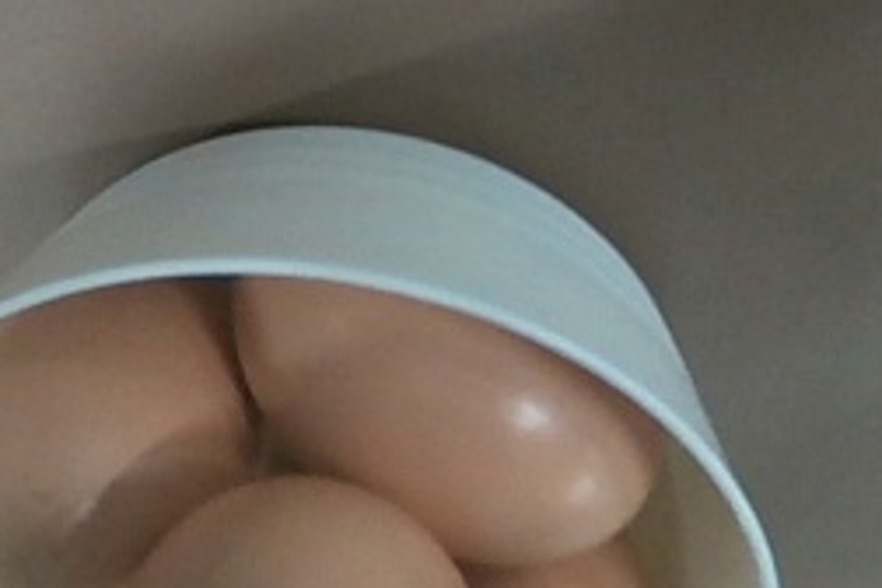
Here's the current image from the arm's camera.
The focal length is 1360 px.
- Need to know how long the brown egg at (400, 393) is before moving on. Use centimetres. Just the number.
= 5
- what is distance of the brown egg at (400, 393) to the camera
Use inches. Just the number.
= 6
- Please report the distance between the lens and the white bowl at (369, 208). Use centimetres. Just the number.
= 15
